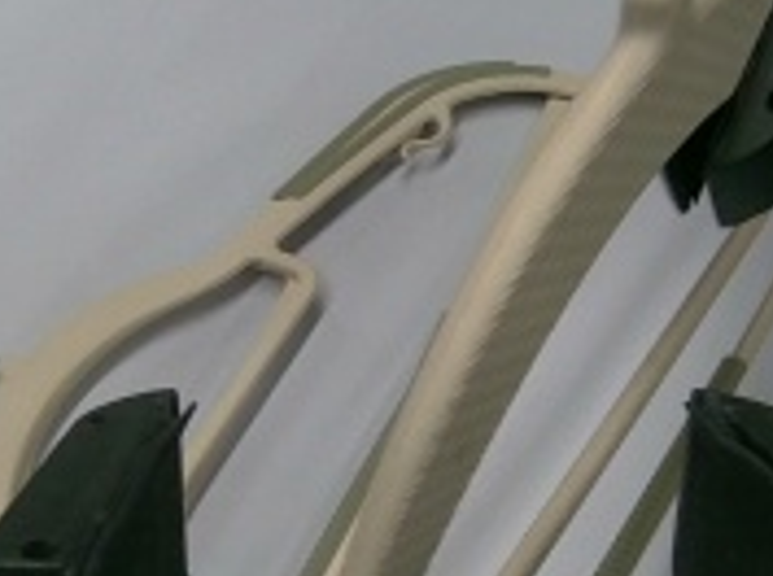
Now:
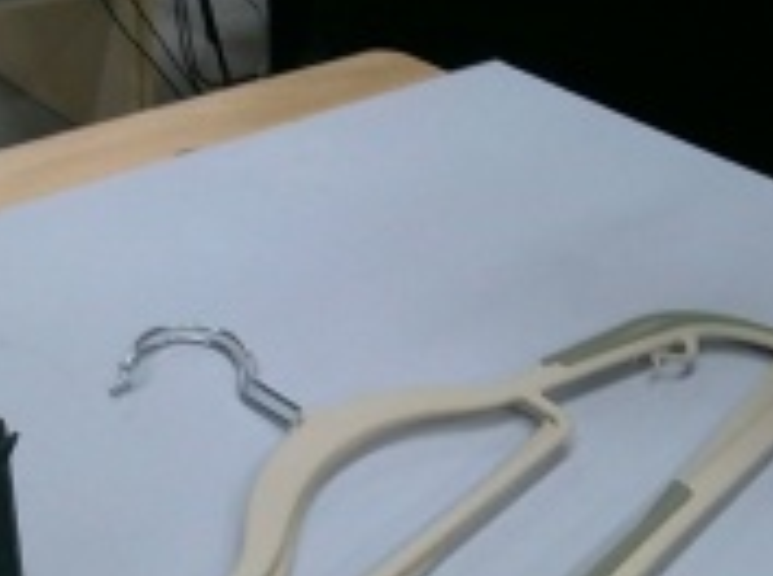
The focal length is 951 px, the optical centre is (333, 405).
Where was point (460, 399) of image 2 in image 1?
[185, 281]
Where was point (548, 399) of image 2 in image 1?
[284, 250]
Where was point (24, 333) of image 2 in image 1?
out of view
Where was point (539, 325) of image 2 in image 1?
[267, 143]
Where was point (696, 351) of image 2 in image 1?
[451, 123]
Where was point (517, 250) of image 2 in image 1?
[228, 45]
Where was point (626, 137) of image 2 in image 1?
out of view
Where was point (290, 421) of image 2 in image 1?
out of view
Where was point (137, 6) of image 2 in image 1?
out of view
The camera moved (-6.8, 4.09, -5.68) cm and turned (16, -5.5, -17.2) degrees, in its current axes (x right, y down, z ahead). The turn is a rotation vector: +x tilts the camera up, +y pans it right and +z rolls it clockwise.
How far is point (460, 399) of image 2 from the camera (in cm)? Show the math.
Same point in image 1: (185, 281)
Lens distortion: small
Corrected for the turn = (185, 281) rotated by (-16, 5.5, 17.2) degrees = (280, 520)
Disparity in x = 280 - 460 = -180 px
Pixels from centre = 280 - 333 = -53 px
Depth = (focal length · move right - pixels from centre · move ahead) / disparity = (951 · (-6.8) - (-53) · (-5.68)) / (-180) = (-6466.8 - 301.04) / (-180) = -6767.84 / (-180) = 37.6 cm
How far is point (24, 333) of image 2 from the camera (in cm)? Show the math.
Same point in image 1: out of view, so can't triangulate
Estimated depth ≈ 38.9 cm
